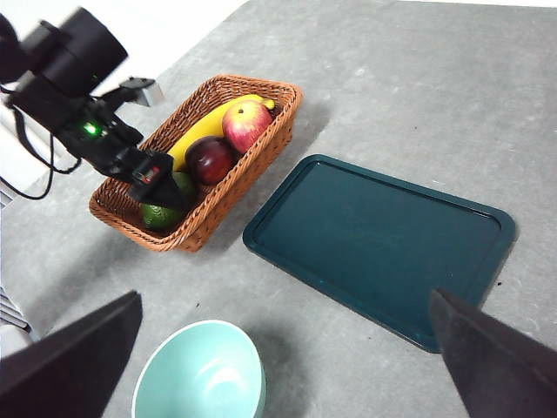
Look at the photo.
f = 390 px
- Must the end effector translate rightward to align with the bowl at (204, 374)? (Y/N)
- N
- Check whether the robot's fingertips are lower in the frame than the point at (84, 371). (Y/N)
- N
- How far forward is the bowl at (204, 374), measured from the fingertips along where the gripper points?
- ~20.1 cm
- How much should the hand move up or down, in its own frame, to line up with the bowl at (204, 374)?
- 22.4 cm down
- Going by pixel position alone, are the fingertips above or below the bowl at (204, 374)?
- above
